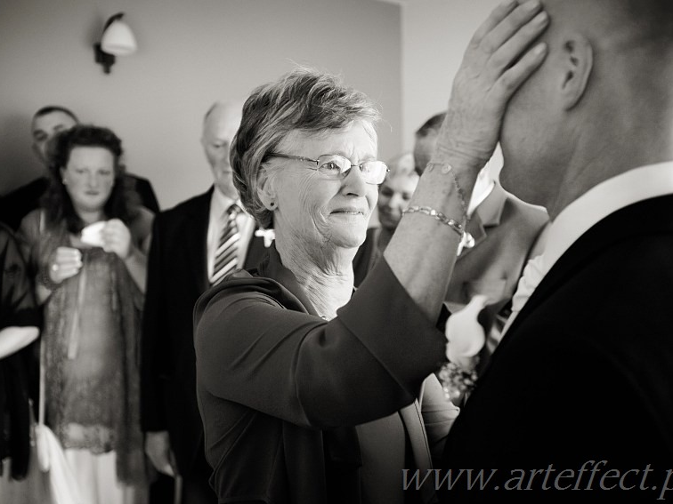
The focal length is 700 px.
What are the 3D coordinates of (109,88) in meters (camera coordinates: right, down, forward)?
(-1.43, -1.03, 4.41)

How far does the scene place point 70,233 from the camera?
3309mm

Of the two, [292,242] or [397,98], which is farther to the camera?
[397,98]

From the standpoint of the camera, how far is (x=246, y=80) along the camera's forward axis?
5.05 metres

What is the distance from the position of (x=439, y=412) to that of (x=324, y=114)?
0.60m

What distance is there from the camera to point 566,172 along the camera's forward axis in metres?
0.78

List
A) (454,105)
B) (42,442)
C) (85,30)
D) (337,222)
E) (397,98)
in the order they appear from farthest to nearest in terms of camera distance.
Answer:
(397,98)
(85,30)
(42,442)
(337,222)
(454,105)

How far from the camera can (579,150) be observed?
76 centimetres

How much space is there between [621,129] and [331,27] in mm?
5077

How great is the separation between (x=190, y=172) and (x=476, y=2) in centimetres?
248

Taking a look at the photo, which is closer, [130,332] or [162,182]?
[130,332]

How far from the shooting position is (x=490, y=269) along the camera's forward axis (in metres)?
2.56

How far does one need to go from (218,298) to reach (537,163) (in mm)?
580

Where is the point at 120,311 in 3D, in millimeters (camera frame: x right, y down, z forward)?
(-1026, 284, 3327)

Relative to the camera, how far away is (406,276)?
792mm

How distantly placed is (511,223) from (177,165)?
2775mm

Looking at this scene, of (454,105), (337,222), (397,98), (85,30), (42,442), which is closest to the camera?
(454,105)

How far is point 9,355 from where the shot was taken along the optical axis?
3113 millimetres

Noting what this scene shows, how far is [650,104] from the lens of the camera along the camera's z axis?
714 mm

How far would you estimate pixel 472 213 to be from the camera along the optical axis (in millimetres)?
2661

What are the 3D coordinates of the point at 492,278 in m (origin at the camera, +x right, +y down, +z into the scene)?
(0.56, 0.10, 2.54)

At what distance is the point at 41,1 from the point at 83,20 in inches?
9.9

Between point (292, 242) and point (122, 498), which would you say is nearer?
point (292, 242)
